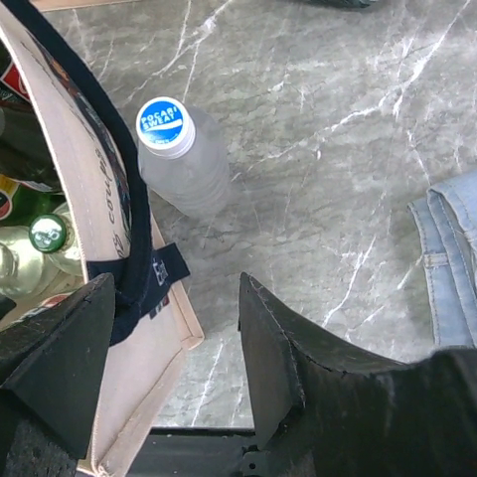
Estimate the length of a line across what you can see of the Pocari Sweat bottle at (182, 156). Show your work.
Physical size ≈ 6.0 cm
Edges: (138, 159), (225, 154)
Apparent size = sqrt((225 - 138)^2 + (159 - 154)^2) = 87 px
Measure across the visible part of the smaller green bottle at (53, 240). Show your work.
Physical size ≈ 4.4 cm
Edges: (46, 213), (62, 271)
Apparent size = sqrt((62 - 46)^2 + (271 - 213)^2) = 60 px
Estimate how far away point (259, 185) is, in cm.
41.0
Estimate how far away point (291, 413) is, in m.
0.07
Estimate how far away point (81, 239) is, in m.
0.17
